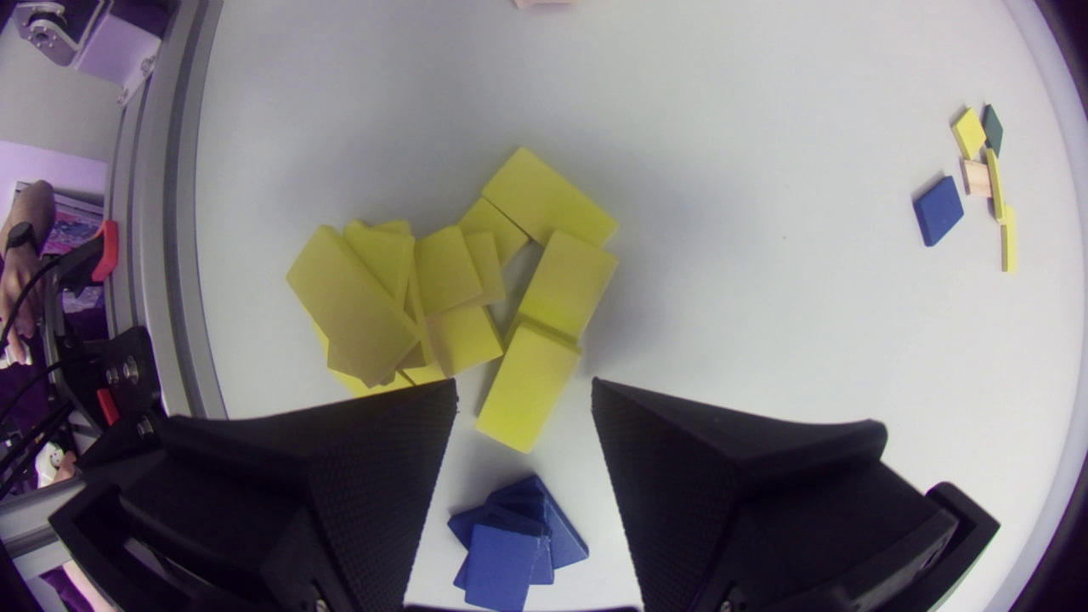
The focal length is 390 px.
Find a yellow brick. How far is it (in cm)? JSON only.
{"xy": [534, 196], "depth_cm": 12.2}
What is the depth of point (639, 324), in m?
0.124
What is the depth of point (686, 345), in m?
0.121
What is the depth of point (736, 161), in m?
0.117
